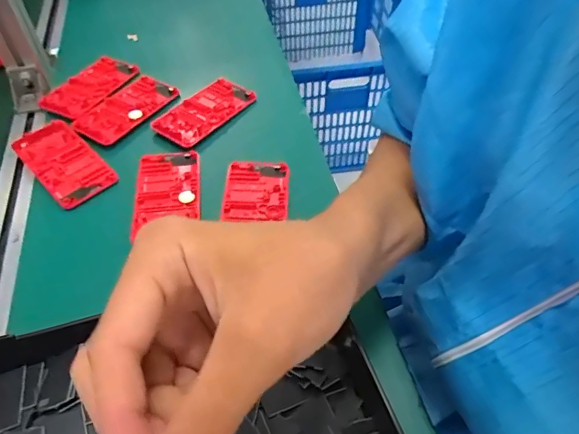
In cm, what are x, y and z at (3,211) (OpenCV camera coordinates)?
(-28.5, -0.5, 43.7)

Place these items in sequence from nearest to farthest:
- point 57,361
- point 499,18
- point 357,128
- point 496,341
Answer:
point 499,18
point 496,341
point 57,361
point 357,128

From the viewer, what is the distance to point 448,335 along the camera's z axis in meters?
0.29

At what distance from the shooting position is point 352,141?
4.665ft

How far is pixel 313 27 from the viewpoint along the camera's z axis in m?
1.78

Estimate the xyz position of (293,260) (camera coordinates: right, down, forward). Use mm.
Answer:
(1, 17, 183)

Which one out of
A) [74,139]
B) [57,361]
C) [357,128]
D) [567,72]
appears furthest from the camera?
[357,128]

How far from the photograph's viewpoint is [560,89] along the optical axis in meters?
0.20

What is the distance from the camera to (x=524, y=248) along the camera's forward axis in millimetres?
240

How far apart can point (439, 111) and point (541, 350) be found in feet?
0.46

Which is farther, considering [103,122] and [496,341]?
[103,122]

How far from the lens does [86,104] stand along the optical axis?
51.9 cm

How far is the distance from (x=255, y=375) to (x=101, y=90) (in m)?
0.47

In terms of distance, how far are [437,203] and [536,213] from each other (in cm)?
6.9

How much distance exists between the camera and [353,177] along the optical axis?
1514mm

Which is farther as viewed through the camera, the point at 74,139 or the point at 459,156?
the point at 74,139

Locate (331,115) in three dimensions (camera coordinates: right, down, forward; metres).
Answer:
(0.120, -0.294, 1.321)

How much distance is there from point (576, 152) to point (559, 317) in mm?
88

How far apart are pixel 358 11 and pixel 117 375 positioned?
1.83 m

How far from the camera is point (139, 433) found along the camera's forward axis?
14.9 cm

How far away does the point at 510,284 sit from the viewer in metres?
0.25

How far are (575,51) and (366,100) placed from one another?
114.7 centimetres

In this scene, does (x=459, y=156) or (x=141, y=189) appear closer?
(x=459, y=156)
